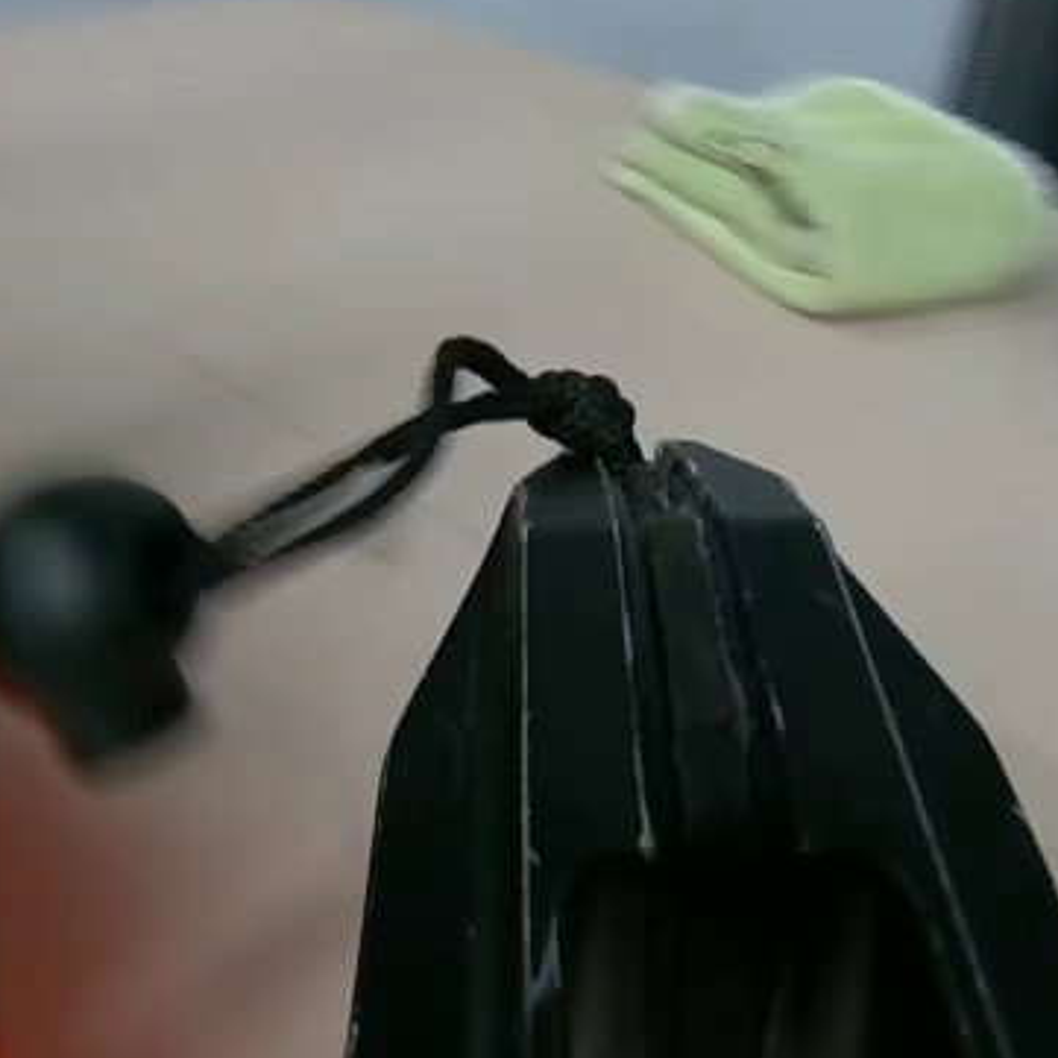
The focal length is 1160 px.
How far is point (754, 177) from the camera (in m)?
0.432
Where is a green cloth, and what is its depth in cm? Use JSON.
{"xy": [842, 194], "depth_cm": 41.6}
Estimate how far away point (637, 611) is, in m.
0.070
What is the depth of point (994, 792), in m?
0.061
